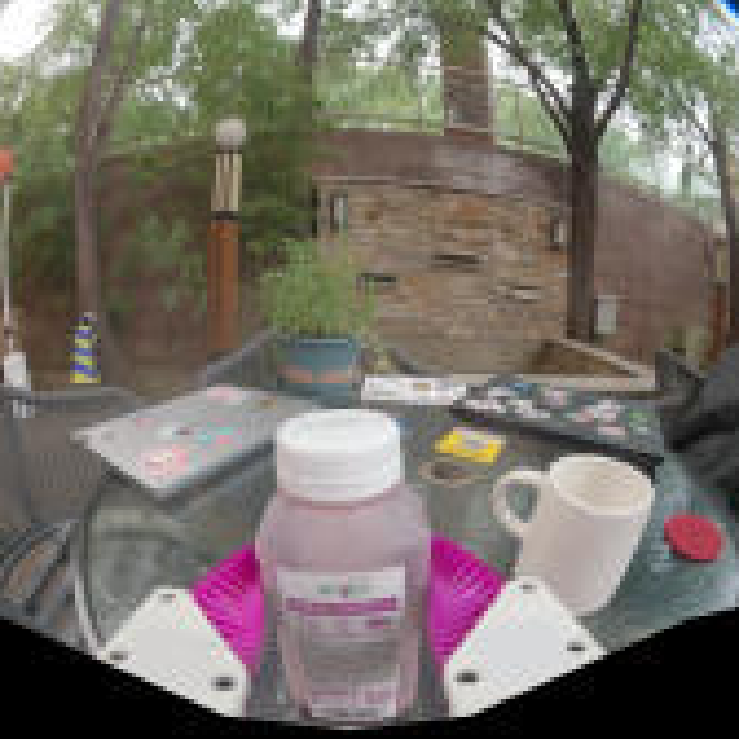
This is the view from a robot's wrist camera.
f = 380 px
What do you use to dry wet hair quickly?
A hair dryer.
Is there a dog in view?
No, no dog is visible.
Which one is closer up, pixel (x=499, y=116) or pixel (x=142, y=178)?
pixel (x=142, y=178)
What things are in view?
Bottle, mug, two laptops, table, potted plant, chairs, trees, stone wall, lamp post.
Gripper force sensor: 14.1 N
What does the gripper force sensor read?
The gripper force sensor reads 14.1 N.
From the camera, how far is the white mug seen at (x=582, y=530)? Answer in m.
0.20
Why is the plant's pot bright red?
It isn't; the pot is blue-grey.
